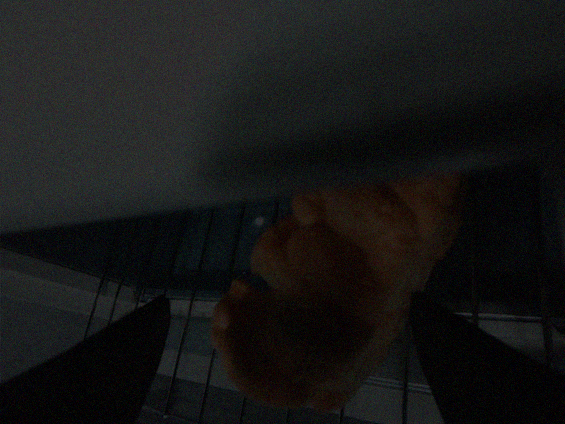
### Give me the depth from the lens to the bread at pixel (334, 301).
11.1 cm

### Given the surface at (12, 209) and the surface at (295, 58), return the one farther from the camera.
The surface at (12, 209)

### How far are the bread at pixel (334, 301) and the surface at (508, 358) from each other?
4.4 cm

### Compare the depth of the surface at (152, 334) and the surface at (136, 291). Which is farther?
The surface at (136, 291)

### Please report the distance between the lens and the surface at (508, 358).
8.3 cm

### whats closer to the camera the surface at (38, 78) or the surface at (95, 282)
The surface at (38, 78)

